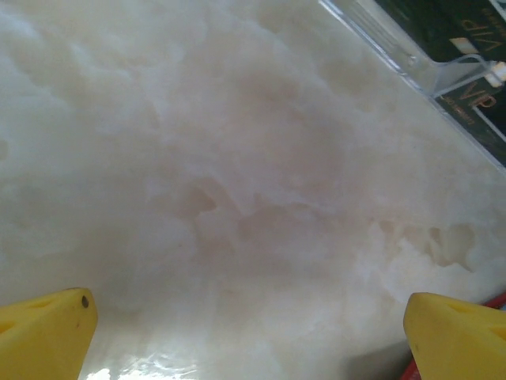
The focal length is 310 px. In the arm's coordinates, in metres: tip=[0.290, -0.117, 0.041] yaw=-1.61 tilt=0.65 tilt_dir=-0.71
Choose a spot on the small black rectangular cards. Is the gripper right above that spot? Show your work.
Small black rectangular cards: at (466, 24)
Spot straight below the gripper: (217, 283)
Gap right in the image: about 0.092 m
Gap up in the image: about 0.105 m
Image right, in the arm's axes = (cos(yaw), sin(yaw)) = (cos(-1.61), sin(-1.61)) = (-0.039, -0.999)
Image up, in the arm's axes = (-sin(yaw), cos(yaw)) = (0.999, -0.039)
Move = gap right * image right + gap up * image up = 0.092 * (-0.039, -0.999) + 0.105 * (0.999, -0.039) = (0.101, -0.096) m
New position = tip + move = (0.290, -0.117) + (0.101, -0.096) = (0.391, -0.213) m
Distance to move = sqrt(0.101^2 + (-0.096)^2) = 0.139 m
Lined up (within 0.02 m)? 0.139 >= 0.02, so no
